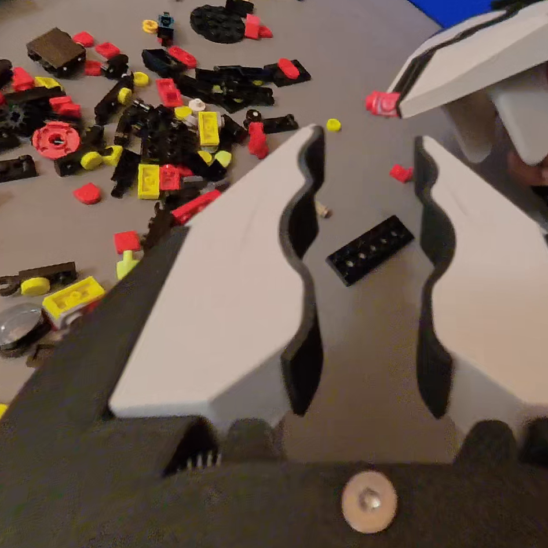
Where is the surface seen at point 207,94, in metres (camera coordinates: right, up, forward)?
(-0.032, 0.093, 0.238)

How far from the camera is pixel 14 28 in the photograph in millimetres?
239

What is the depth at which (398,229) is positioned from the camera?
22.8 cm

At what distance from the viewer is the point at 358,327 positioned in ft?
0.67

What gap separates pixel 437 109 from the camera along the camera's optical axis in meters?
0.29

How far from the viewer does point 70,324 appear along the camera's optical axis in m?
0.18

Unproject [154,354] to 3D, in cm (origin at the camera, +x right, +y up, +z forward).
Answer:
(-1.6, -1.1, 7.9)

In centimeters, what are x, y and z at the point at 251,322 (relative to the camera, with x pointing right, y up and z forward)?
(-0.2, -0.7, 8.1)

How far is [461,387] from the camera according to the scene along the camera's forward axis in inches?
2.77

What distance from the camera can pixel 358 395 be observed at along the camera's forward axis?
0.19 metres

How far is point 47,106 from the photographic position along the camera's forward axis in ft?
0.72

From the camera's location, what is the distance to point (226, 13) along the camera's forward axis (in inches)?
10.91
